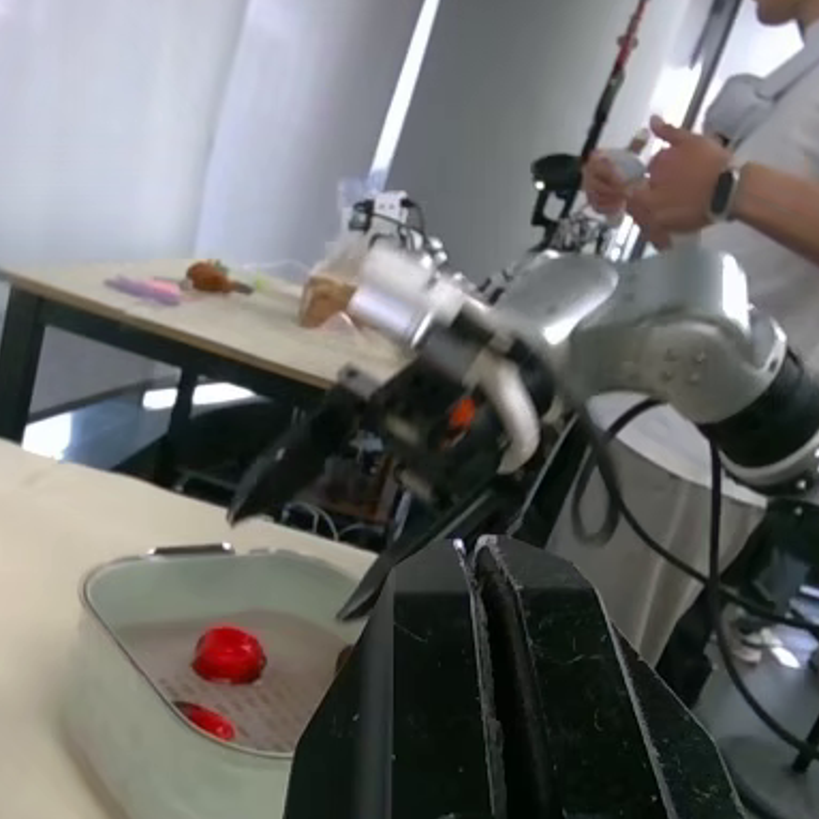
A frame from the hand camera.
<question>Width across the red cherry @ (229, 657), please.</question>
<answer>0.033 meters</answer>
